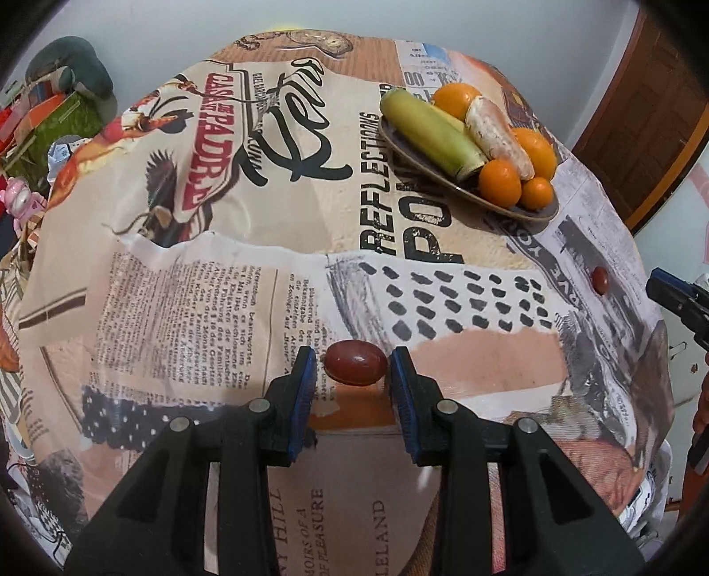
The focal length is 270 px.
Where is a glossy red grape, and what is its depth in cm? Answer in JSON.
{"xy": [355, 364], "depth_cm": 11.3}
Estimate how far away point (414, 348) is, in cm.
13.5
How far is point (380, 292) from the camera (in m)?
0.149
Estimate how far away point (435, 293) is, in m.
0.154
